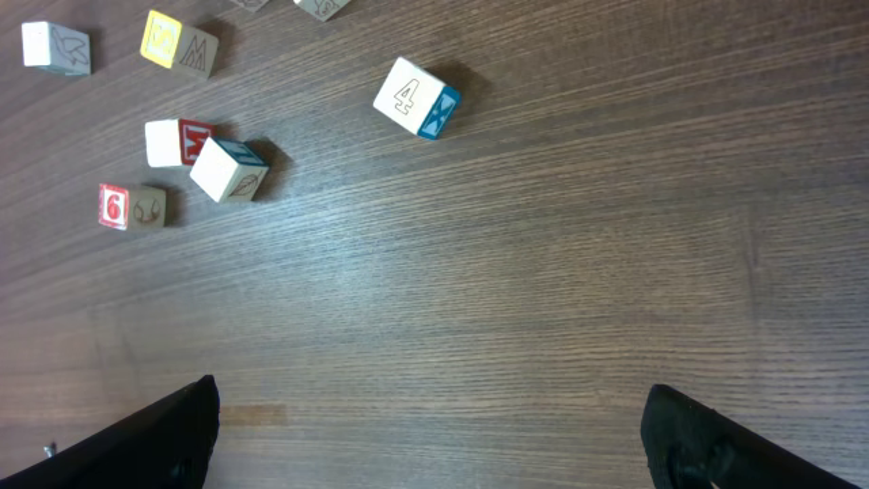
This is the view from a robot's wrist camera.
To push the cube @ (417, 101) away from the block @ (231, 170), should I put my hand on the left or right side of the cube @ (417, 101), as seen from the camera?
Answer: left
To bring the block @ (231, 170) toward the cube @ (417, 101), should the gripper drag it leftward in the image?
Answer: no
